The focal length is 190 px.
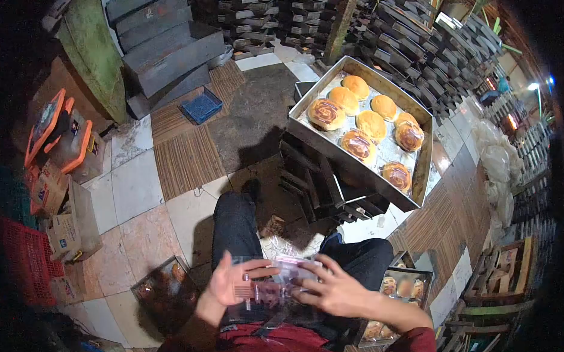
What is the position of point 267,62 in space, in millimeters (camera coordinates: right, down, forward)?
(-229, -1808, 2532)

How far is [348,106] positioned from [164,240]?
103.1cm

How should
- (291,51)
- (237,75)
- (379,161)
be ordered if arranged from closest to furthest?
1. (379,161)
2. (237,75)
3. (291,51)

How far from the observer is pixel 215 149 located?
1023 millimetres

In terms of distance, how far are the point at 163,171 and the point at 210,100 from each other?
0.58 meters

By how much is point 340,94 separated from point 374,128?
14.5cm

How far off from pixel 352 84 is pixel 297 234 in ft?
2.40

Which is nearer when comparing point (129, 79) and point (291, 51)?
point (129, 79)

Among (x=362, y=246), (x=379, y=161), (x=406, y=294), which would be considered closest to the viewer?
(x=379, y=161)

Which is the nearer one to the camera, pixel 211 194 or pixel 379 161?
pixel 379 161

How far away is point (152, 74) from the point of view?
743 mm

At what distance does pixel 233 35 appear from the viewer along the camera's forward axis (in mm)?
1085

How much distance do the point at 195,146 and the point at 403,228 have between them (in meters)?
1.39

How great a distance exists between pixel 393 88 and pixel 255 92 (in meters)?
0.95

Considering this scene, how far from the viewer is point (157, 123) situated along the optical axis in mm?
1027

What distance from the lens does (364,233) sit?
0.96m

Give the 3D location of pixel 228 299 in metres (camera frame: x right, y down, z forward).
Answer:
(-0.102, 0.240, 0.290)

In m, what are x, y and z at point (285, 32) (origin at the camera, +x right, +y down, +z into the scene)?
(0.039, -1.323, 1.316)

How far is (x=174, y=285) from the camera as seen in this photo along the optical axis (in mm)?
691

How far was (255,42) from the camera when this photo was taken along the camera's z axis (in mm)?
1225

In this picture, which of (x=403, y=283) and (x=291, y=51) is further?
(x=291, y=51)

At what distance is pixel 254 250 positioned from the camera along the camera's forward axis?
455 millimetres

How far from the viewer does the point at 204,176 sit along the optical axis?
963mm
